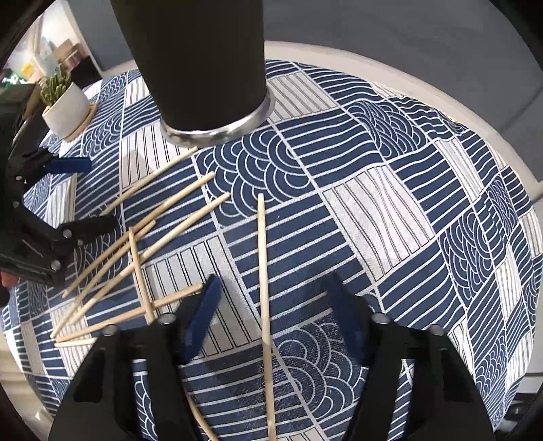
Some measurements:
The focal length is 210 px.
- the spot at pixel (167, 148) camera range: 164 mm
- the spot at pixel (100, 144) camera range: 176 mm
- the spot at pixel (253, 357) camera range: 110 mm
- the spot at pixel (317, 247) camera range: 132 mm
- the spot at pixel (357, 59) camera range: 219 mm
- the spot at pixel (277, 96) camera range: 183 mm
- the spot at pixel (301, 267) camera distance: 128 mm
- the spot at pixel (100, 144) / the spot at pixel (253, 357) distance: 274 mm
